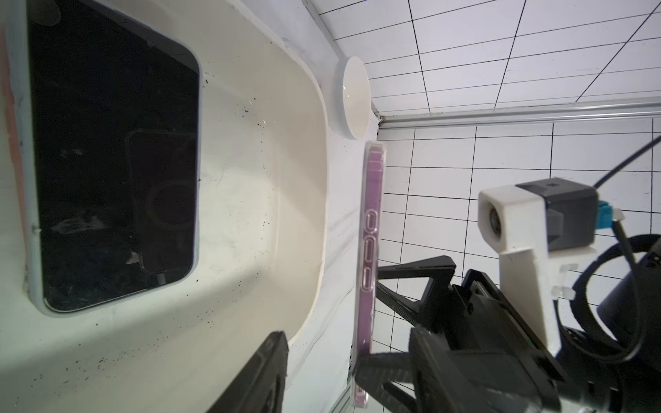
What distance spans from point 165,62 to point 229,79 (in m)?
0.09

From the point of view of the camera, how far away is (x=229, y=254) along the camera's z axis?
0.26 meters

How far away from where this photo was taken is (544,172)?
55.7 cm

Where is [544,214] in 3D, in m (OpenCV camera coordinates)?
(0.103, 0.004, 0.116)

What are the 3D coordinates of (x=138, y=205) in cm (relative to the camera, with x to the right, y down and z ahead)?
(-12.1, 0.0, 14.1)

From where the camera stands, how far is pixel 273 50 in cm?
18.7

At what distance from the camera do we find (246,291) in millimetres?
291

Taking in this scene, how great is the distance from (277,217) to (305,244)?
0.06 meters

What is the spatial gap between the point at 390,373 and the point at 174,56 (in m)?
0.21

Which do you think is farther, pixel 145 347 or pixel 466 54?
pixel 466 54

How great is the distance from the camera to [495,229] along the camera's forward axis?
5.02 inches

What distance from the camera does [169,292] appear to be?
0.21m

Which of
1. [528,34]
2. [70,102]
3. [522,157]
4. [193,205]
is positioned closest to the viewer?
[70,102]

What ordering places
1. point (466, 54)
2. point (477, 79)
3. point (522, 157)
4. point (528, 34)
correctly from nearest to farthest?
point (528, 34) → point (466, 54) → point (477, 79) → point (522, 157)

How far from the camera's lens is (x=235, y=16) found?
155 mm

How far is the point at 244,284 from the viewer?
0.29 metres

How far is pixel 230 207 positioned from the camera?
25.8 centimetres

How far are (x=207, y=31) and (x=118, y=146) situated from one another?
9.9 cm

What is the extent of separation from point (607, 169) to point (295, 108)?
0.69 metres

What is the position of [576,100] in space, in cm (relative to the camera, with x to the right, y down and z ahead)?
(53.5, -22.4, 51.8)

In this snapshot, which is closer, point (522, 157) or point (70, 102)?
point (70, 102)

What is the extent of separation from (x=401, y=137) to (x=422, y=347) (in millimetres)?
705

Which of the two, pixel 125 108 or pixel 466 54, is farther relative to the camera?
pixel 466 54
